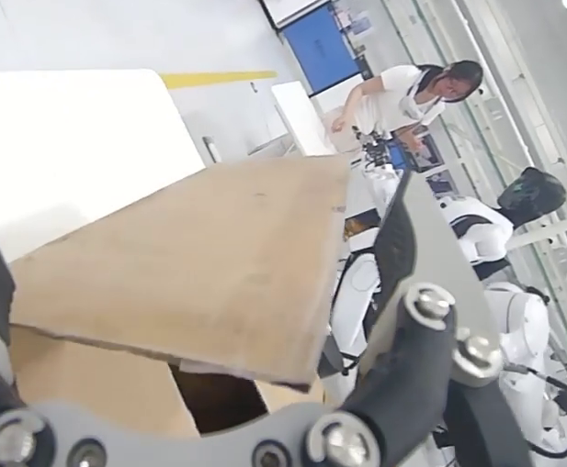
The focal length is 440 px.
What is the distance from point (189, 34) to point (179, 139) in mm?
2676

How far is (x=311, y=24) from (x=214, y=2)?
8.230 feet

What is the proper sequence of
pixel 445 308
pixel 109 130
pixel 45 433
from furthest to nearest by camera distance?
1. pixel 109 130
2. pixel 445 308
3. pixel 45 433

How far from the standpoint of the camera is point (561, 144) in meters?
6.114

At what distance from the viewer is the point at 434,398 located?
3.17 inches

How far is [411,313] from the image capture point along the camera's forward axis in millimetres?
89

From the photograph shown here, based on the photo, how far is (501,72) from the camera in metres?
6.034

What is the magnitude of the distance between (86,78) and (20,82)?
12.4 cm

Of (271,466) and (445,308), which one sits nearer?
(271,466)

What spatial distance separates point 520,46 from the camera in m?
5.873

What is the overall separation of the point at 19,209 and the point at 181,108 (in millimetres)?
2223

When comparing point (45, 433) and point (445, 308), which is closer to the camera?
point (45, 433)

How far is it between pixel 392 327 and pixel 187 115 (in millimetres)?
2563

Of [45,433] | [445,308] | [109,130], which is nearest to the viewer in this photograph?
[45,433]

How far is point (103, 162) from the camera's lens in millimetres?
496

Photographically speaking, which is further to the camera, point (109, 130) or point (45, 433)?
point (109, 130)

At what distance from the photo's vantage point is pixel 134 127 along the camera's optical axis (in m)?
0.589

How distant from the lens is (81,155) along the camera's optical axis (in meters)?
0.459

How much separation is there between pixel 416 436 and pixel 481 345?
0.025m

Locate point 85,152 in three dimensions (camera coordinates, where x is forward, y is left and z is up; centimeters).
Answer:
(46.7, 22.4, 8.9)

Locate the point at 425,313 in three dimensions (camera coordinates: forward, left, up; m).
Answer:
(0.090, -0.025, -0.014)

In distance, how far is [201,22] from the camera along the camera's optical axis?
11.020ft

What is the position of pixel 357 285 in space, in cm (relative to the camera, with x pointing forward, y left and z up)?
(219.8, -32.7, -23.0)
